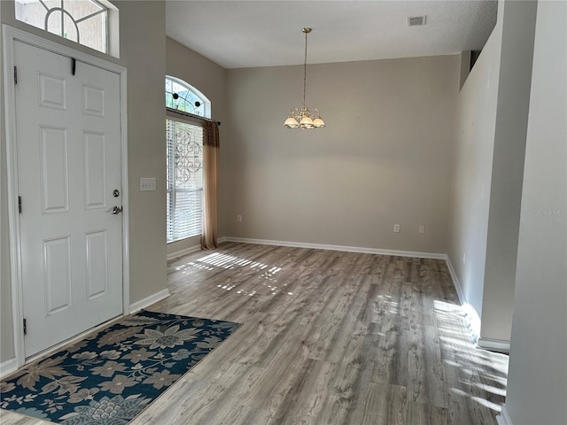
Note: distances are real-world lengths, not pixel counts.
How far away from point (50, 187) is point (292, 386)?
6.93ft

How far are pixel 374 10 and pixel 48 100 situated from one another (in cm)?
334

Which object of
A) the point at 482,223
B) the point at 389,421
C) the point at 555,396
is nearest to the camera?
the point at 555,396

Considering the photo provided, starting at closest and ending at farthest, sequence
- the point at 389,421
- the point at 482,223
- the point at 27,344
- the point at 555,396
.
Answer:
the point at 555,396, the point at 389,421, the point at 27,344, the point at 482,223

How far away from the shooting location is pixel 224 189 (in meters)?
6.96

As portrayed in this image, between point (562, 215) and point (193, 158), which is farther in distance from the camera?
point (193, 158)

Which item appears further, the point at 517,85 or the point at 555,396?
the point at 517,85

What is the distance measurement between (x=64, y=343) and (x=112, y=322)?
444 mm

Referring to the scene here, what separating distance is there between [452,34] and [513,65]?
2.53 metres

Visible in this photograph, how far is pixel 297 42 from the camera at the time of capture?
522cm

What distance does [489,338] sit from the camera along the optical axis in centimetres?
290

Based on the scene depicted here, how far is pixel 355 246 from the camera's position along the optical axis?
637 centimetres

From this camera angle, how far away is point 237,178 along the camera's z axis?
274 inches

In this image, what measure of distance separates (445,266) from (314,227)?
217 cm

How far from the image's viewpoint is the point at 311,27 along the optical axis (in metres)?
4.67

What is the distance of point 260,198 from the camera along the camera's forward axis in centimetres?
686

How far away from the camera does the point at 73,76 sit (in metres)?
2.76

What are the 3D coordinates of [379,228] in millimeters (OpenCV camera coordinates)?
(1581, 270, 6219)

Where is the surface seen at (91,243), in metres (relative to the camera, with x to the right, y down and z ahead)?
(-1.53, 0.24, 3.01)

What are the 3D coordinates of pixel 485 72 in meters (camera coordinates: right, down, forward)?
(1.76, -1.23, 3.31)

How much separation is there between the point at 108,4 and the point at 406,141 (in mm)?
4476

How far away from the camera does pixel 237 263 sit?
5383 mm
